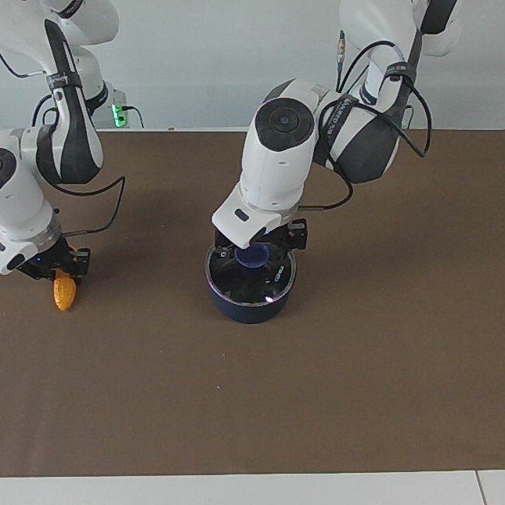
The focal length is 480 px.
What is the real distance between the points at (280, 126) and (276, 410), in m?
0.527
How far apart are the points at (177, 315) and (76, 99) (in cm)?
44.1
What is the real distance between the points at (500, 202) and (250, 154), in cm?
80.9
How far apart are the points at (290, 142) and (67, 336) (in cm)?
61.0
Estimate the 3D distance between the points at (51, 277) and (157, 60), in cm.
111.6
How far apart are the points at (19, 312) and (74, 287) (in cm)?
11.6
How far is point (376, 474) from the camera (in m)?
0.782
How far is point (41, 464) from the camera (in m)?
0.782
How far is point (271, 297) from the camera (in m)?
0.893
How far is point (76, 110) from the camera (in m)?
0.761
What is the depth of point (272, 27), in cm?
169.7
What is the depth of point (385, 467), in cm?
79.0
